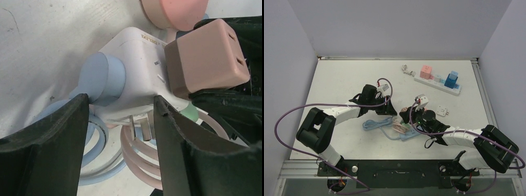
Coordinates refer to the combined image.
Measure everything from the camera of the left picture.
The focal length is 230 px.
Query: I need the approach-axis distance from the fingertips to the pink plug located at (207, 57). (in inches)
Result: 0.5 in
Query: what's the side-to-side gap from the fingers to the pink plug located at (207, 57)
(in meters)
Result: right by 0.053 m
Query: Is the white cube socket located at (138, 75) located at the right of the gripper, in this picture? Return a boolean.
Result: true
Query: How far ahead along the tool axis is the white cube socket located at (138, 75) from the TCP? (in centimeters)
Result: 0.9 cm
